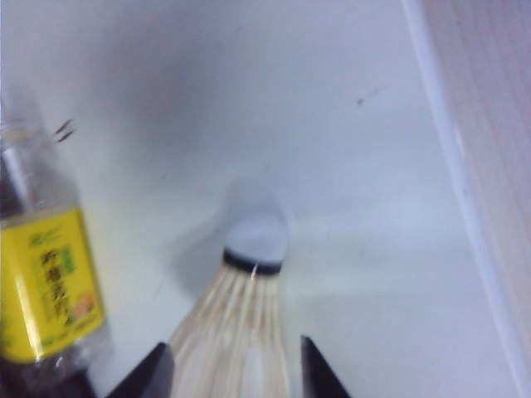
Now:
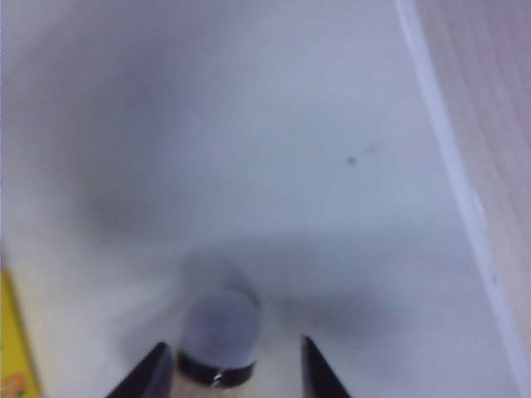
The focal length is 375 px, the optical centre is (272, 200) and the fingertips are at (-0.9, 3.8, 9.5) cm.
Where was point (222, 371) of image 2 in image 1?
[256, 265]
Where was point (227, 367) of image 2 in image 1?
[263, 261]
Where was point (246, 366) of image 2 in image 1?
[275, 264]
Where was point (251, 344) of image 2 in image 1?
[279, 249]
